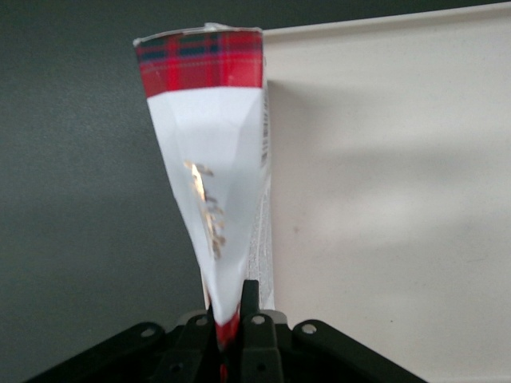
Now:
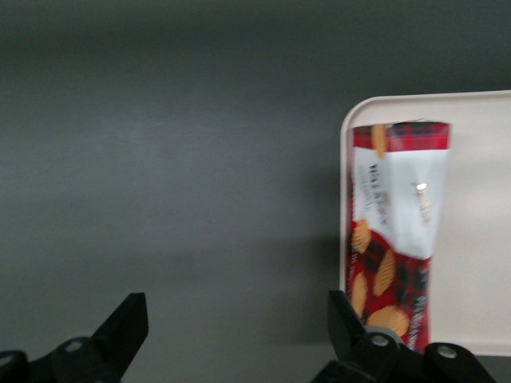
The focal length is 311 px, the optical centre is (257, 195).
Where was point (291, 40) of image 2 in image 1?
out of view
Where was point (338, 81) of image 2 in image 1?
[179, 16]
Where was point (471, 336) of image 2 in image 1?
hidden
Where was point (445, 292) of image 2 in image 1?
[364, 314]
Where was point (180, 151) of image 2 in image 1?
out of view
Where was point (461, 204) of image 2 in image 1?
[374, 188]
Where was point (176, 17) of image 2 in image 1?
out of view
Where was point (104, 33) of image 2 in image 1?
out of view
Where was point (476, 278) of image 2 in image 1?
[403, 291]
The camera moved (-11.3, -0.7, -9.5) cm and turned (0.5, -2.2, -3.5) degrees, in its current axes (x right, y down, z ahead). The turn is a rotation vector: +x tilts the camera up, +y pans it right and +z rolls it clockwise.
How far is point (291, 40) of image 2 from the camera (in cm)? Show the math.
Same point in image 1: out of view, so can't triangulate
Depth by eye ≈ 29.2 cm
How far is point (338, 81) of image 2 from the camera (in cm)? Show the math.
Same point in image 1: (179, 16)
Lens distortion: small
With the camera's turn undone = (179, 16) rotated by (-0.5, 2.2, 3.5) degrees = (203, 17)
Shift in x = 203 - 338 = -135 px
Pixels from centre = 203 - 257 = -54 px
Depth = (focal length × move right - pixels from centre × move ahead) / shift = (311 × (-11.3) - (-54) × (-9.5)) / (-135) = (-3514.3 - 513) / (-135) = -4027.3 / (-135) = 29.8 cm
